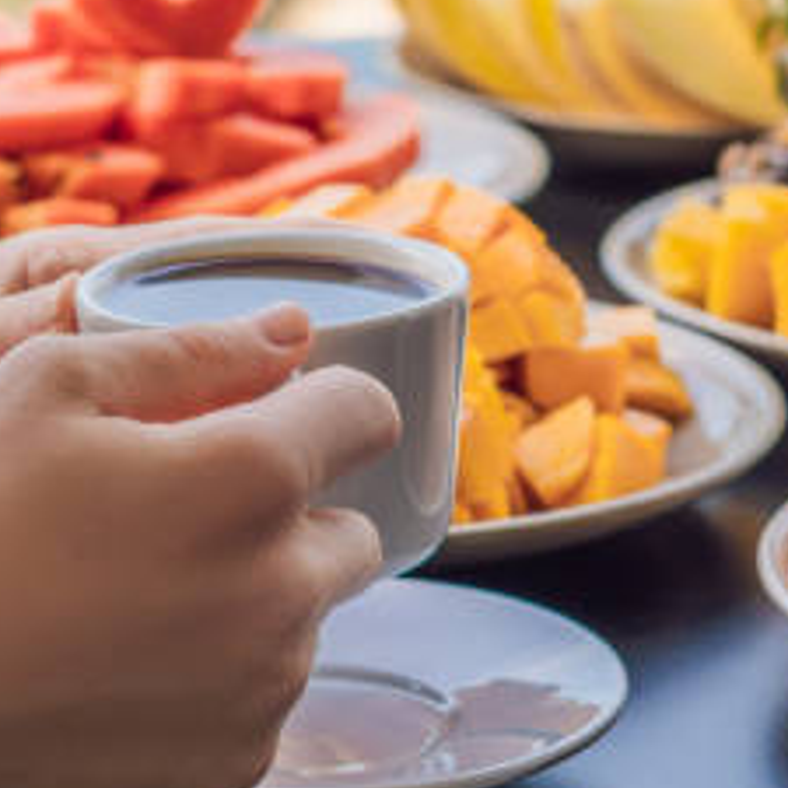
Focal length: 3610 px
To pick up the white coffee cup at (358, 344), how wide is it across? About 0.073 metres, judging by the image.
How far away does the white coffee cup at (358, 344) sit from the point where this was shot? About 0.741 metres from the camera.
